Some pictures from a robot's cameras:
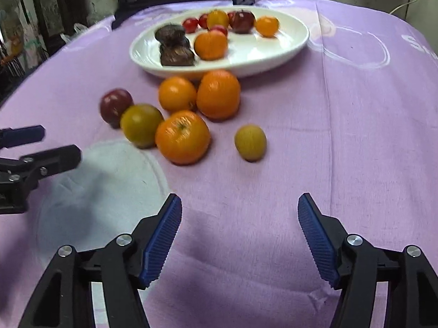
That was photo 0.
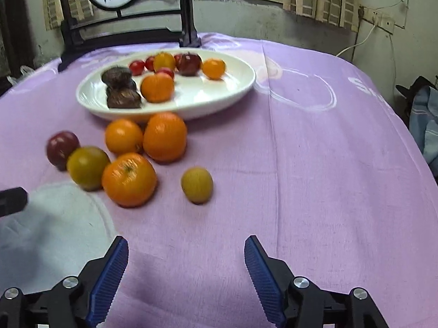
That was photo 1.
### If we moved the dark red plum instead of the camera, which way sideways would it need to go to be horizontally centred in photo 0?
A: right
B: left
A

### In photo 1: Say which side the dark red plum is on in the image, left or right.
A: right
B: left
B

